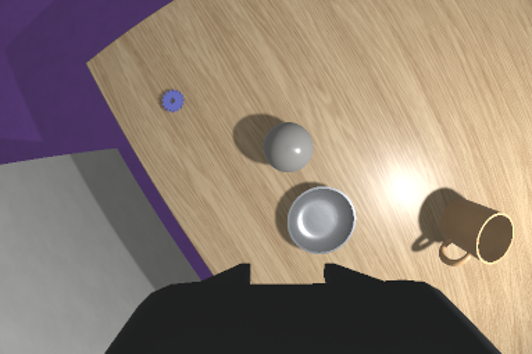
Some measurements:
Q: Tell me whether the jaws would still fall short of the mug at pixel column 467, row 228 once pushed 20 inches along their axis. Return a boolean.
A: False
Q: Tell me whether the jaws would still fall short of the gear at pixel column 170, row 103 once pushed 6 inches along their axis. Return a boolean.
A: True
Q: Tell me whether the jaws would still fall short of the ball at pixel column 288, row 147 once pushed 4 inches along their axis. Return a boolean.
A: True
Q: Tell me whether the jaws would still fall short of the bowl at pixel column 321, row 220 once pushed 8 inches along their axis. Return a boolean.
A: True
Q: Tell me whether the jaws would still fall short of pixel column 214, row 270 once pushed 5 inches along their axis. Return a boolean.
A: True
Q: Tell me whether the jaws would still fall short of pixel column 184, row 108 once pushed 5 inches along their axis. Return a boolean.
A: True
